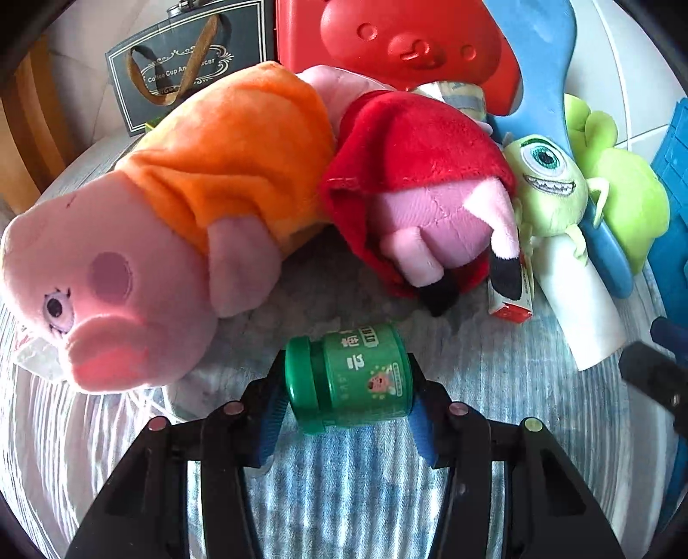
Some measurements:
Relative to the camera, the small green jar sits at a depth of 8.4 cm.
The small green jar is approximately 4.3 cm in width.
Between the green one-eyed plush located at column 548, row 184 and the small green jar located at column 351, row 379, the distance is 13.6 cm.
